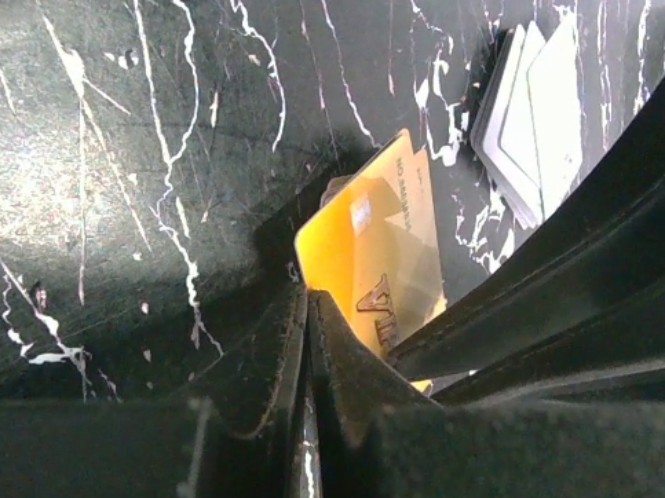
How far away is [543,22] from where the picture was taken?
26.8 centimetres

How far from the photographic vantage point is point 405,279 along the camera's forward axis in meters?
0.188

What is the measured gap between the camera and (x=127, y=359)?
0.398ft

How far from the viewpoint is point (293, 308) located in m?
0.124

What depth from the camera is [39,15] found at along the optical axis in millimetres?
94

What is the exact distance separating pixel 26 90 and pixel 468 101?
0.166m

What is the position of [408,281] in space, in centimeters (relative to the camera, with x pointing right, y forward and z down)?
(2.4, 18.9, 1.0)

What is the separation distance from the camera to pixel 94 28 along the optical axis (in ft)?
0.336

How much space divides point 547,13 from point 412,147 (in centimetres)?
12.8

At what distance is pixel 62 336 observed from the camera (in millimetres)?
109

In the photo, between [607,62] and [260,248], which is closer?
[260,248]

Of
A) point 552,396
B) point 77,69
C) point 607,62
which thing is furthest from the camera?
point 607,62

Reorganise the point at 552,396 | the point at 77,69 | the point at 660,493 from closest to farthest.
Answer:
the point at 660,493, the point at 77,69, the point at 552,396

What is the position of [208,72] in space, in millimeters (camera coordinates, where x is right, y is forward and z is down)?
(-26, 124, -37)

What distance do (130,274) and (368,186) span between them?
7.0 cm

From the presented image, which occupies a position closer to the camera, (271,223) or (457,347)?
(271,223)

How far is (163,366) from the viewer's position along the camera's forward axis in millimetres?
129

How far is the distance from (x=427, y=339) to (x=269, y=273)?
0.051 m

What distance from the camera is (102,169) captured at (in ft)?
0.358

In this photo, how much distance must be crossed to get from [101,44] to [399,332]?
0.122m

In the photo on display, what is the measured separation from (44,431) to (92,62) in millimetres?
87

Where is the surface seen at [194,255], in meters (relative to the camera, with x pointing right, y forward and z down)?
(-0.030, 0.131, 0.001)

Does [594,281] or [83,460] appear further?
[594,281]
